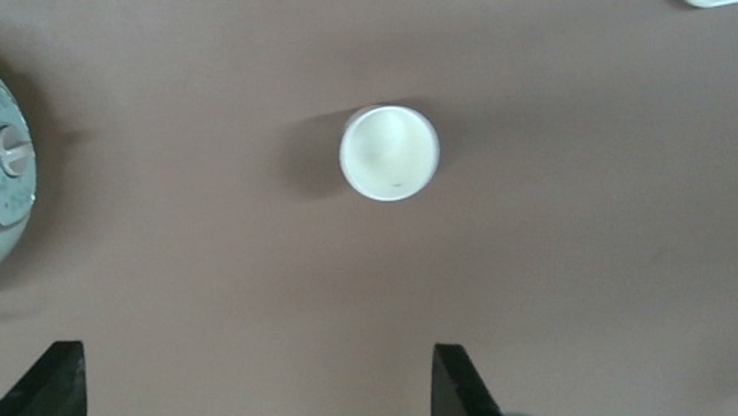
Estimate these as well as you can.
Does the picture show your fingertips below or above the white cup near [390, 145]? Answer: Below.
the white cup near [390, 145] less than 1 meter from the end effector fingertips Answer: Yes.
